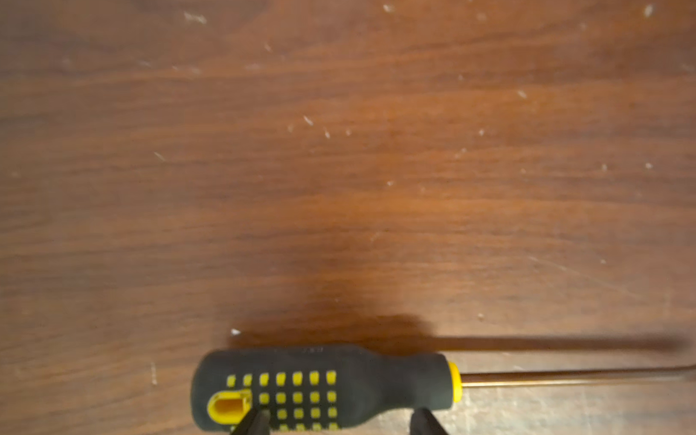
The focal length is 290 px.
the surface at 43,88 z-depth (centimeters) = 11.2
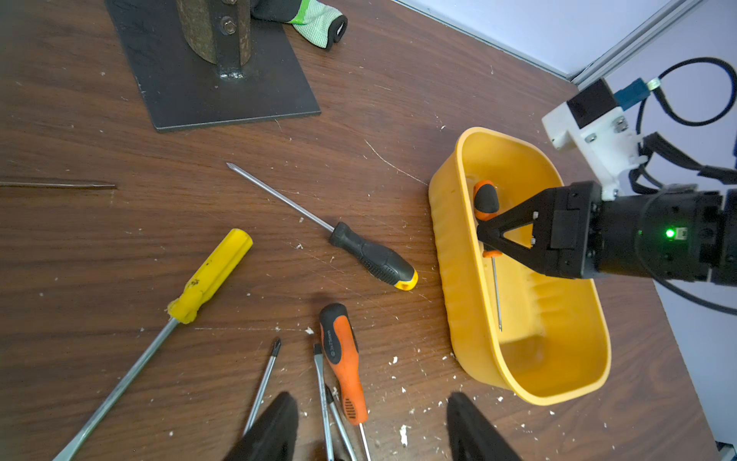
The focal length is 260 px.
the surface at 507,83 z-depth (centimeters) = 45.6
